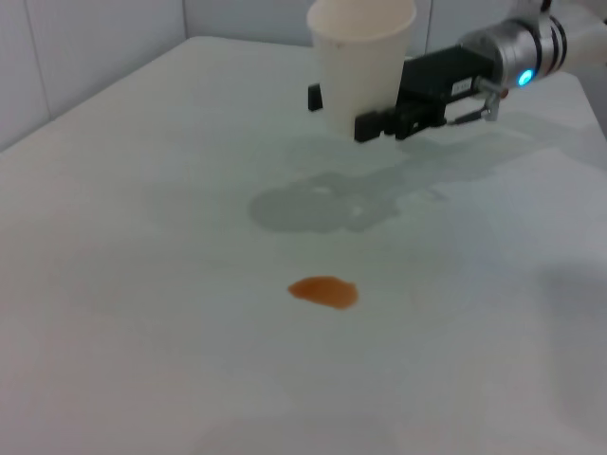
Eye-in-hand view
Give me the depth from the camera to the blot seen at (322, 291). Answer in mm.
400

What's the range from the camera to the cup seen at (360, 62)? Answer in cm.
36.7

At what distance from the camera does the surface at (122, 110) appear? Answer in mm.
662

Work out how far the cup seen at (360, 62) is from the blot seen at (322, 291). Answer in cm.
15.4

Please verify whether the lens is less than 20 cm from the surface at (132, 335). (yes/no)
no

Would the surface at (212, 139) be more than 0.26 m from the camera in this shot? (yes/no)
yes

